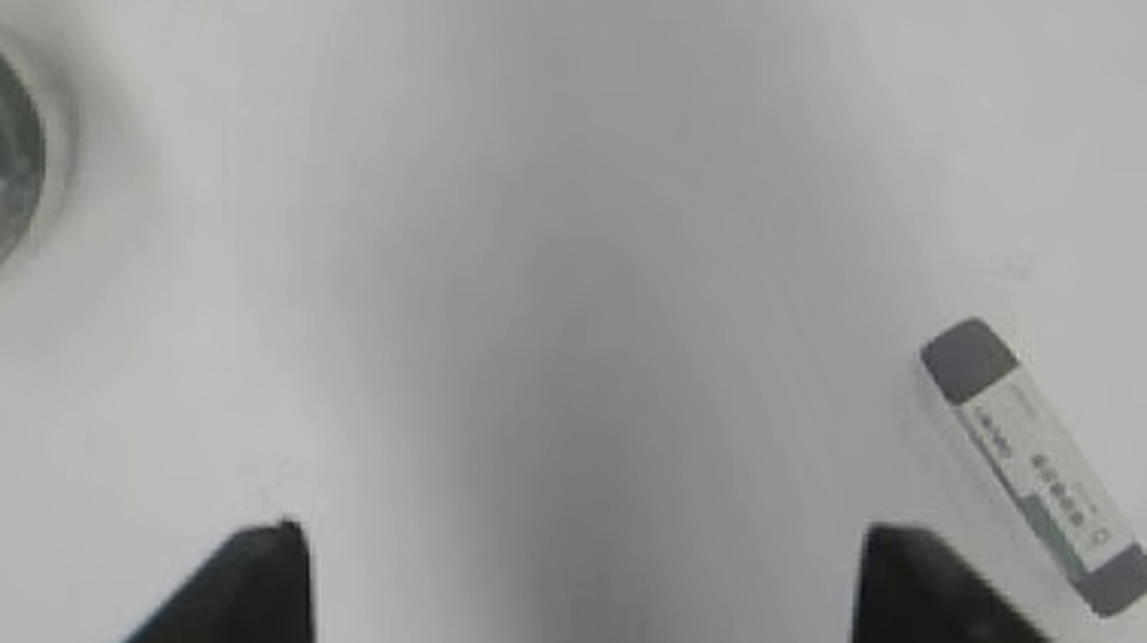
Was the camera aimed too far right to have the grey-and-white eraser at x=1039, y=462 centred?
=> No.
To set a sponge in the opposite half of the image from the grey-and-white eraser, should the robot put it in the left or right half?
=> Left.
